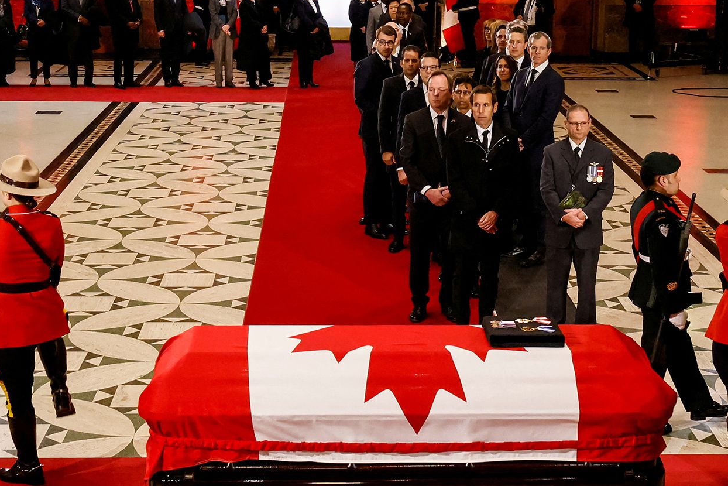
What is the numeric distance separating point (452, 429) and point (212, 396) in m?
0.83

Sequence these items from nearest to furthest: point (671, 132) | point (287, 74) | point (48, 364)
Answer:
point (48, 364), point (671, 132), point (287, 74)

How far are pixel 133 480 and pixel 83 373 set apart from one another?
1524mm

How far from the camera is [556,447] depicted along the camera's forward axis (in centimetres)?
501

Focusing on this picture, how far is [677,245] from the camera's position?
22.5ft

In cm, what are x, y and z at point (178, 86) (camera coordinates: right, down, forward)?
(-245, -205, 1972)

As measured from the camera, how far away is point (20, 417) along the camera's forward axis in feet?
20.8

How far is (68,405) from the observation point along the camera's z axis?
7.23 m

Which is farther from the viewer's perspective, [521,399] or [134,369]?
[134,369]

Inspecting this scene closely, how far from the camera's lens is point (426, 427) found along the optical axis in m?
4.97

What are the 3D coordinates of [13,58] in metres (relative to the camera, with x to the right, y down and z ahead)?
(-4.70, -2.46, 20.08)

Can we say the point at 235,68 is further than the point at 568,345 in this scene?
Yes

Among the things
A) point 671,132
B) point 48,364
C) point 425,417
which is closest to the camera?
point 425,417

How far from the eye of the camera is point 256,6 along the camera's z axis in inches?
782

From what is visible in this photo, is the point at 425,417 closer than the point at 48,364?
Yes

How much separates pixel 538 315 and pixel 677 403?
1.43 metres

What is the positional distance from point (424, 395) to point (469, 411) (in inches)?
6.4

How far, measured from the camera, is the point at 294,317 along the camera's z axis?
8.92 m

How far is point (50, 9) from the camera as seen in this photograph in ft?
64.8

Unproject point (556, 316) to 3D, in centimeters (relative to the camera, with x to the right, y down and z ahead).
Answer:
(105, 40, 804)

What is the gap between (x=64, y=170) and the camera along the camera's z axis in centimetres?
1368

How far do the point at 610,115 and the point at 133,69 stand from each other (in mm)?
6927

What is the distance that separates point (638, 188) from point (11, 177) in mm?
7821
